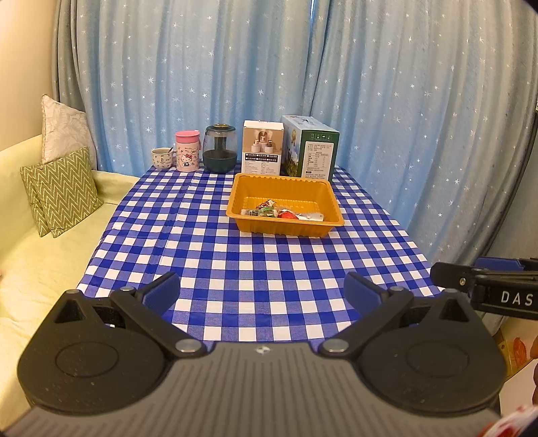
The depth of the dark green jar is 88 cm.
Comparing the green box located at (311, 151) with the blue checked table, the nearer to the camera is the blue checked table.
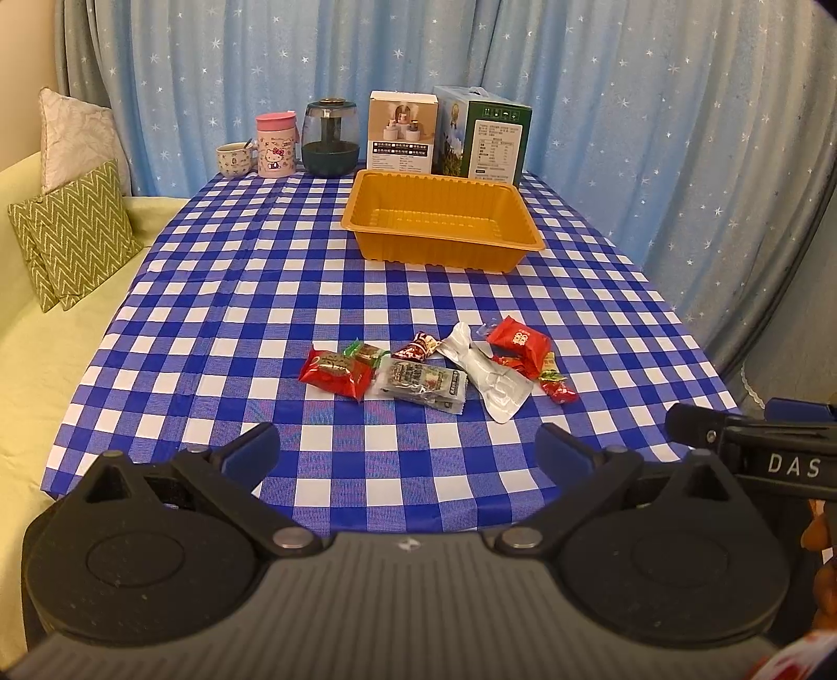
The depth of the empty orange tray is 62 cm.
